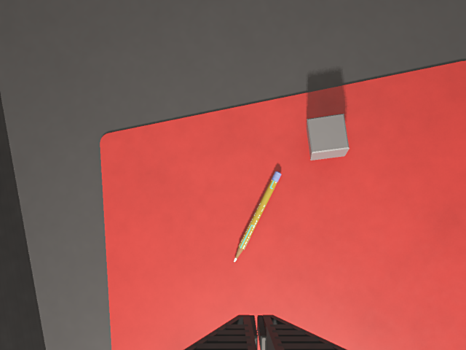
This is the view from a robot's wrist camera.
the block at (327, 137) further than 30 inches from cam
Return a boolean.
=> False
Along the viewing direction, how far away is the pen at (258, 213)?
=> Measured from the camera, the pen at (258, 213) is 14.7 inches away.
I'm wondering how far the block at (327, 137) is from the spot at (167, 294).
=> The block at (327, 137) lies at a distance from the spot at (167, 294) of about 10.0 inches.
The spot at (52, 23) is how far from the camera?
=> The distance from the camera to the spot at (52, 23) is 19.2 inches.
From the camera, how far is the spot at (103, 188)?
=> Measured from the camera, the spot at (103, 188) is 16.7 inches away.
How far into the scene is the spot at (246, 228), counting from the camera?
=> In this image, the depth of the spot at (246, 228) is roughly 15.0 inches.
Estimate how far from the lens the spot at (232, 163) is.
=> The camera sees the spot at (232, 163) at a depth of 15.6 inches.
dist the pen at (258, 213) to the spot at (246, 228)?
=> The pen at (258, 213) and the spot at (246, 228) sit about 0.9 inches from each other.
